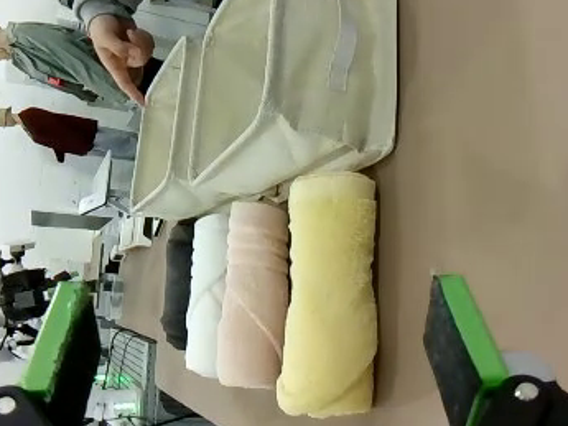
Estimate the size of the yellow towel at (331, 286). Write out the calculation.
True size ≈ 21.0 cm
Edge pixels: (323, 417), (339, 173)
Size in pixels = √((339 - 323)² + (417 - 173)²) = 245 px
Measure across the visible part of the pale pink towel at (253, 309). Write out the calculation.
True size ≈ 20.8 cm
Edge pixels: (245, 387), (264, 204)
Size in pixels = √((264 - 245)² + (387 - 204)²) = 184 px
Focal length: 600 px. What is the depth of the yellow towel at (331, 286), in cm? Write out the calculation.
Distance = focal length × true size / size in pixels = 600 × 21.0 / 245 = 51.4 cm
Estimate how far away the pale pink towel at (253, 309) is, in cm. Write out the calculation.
Distance = focal length × true size / size in pixels = 600 × 20.8 / 184 = 67.8 cm
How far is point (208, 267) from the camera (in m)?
0.759
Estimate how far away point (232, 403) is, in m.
0.774
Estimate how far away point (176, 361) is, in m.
1.067
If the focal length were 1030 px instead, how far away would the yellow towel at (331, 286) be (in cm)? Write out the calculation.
Distance = focal length × true size / size in pixels = 1030 × 21.0 / 245 = 88.3 cm
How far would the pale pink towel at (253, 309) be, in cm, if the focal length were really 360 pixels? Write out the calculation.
Distance = focal length × true size / size in pixels = 360 × 20.8 / 184 = 40.7 cm
